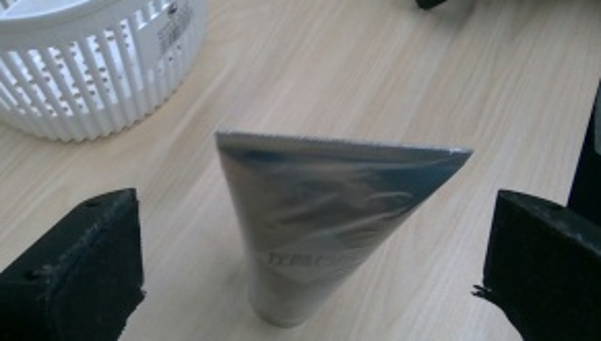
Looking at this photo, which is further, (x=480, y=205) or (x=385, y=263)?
(x=480, y=205)

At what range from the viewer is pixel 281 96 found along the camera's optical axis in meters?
0.292

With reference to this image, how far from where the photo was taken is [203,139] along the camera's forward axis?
0.880 feet

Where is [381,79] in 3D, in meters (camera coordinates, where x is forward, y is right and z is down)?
(0.309, 0.054, -0.061)

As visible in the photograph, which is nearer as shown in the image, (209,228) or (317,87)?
(209,228)

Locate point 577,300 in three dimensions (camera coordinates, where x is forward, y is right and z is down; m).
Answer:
(0.077, 0.046, 0.022)

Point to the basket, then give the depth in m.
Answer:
[42, 38], 0.177 m

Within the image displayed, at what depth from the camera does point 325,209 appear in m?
0.122

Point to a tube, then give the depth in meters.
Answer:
(323, 224), 0.127 meters

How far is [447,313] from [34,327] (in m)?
0.217

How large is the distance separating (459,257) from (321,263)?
13.7 centimetres

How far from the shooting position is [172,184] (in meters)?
0.251

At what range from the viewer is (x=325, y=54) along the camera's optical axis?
31.3cm

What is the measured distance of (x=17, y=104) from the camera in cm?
21.5

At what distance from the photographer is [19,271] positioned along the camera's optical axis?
64mm

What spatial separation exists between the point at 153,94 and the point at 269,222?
0.158 metres

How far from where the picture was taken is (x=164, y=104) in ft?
0.907

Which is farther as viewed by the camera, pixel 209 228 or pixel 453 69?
pixel 453 69

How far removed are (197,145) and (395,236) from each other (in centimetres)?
12.7
